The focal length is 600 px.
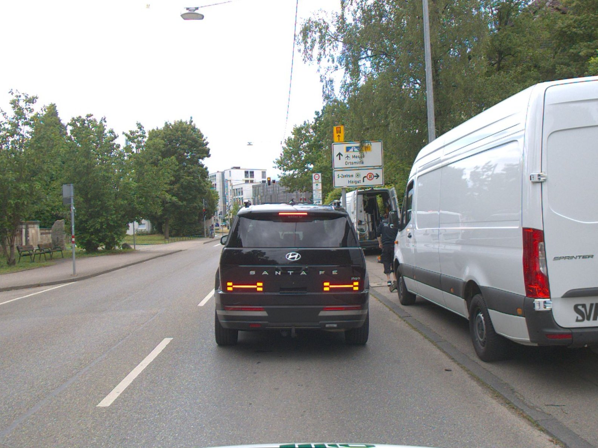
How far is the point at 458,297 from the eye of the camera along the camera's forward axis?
7.45 metres

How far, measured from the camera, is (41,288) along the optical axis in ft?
56.6

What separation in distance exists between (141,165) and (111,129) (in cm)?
273

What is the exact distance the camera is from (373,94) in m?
23.2

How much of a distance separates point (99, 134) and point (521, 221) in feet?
98.5

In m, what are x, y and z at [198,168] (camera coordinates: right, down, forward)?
(-9.98, -5.19, 59.67)

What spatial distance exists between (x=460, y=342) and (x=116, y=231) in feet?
96.1

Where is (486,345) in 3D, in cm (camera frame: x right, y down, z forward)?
(205, 127, 664)

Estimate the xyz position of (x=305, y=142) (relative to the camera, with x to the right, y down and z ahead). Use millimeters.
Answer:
(665, -8294, 64211)

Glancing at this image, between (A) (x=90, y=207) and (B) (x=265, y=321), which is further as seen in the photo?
(A) (x=90, y=207)

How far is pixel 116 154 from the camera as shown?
3632cm

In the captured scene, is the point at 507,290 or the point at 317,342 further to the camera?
the point at 317,342

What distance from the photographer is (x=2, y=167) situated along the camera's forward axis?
2186 cm

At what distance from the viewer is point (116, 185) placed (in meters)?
35.9

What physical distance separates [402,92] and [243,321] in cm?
1609

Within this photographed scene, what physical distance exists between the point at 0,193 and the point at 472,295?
65.6ft

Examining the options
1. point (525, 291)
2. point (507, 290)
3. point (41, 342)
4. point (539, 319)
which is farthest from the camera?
point (41, 342)

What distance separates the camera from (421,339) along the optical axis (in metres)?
7.80

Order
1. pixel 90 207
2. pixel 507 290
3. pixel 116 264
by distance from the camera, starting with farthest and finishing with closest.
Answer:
pixel 90 207 → pixel 116 264 → pixel 507 290

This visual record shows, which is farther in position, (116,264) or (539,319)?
(116,264)

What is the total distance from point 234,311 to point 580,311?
11.4 ft

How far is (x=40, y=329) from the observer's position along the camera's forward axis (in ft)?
30.5

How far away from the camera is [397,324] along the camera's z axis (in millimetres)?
9051
